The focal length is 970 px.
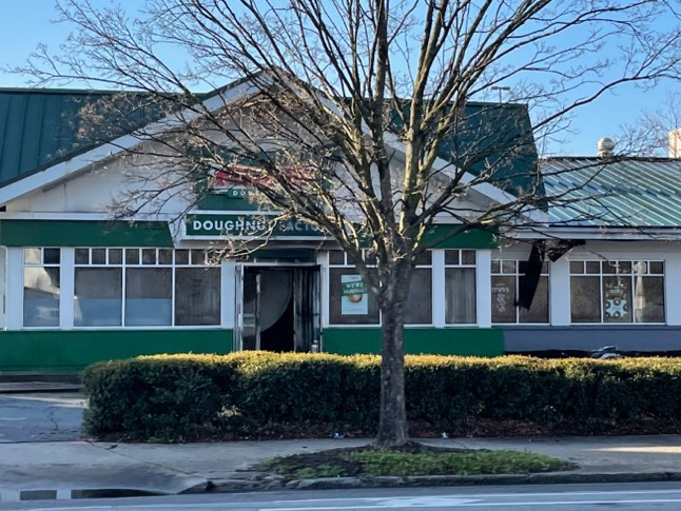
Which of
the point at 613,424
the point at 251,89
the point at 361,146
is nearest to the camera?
the point at 361,146

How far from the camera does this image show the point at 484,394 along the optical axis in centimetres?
1532

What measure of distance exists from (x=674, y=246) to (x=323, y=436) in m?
14.4

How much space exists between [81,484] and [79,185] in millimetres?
11406

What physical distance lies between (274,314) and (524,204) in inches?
466

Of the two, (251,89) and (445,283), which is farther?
(445,283)

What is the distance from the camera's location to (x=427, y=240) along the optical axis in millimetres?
23656

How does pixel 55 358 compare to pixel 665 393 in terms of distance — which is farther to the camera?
pixel 55 358

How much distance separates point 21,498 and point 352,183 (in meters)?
10.8

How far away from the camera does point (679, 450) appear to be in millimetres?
13959

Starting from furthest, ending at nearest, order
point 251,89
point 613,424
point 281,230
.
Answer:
point 281,230, point 251,89, point 613,424

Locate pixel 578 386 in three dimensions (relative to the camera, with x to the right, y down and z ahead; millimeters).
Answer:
(3780, 2078, 15437)

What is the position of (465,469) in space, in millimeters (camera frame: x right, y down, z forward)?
(1561, 2672, 12157)

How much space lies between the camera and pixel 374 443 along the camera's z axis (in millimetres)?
13311

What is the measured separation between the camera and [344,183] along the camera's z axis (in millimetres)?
12821

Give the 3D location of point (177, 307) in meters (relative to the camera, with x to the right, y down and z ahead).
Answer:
(-3.78, 1.20, 22.58)

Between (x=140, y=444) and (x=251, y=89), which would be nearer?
(x=140, y=444)

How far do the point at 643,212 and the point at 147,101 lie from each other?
15.7m

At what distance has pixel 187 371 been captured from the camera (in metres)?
14.6

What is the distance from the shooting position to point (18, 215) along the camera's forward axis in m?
21.4

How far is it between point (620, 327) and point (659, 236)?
9.06 ft

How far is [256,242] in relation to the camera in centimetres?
2178

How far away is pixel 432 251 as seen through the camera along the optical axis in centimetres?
2325
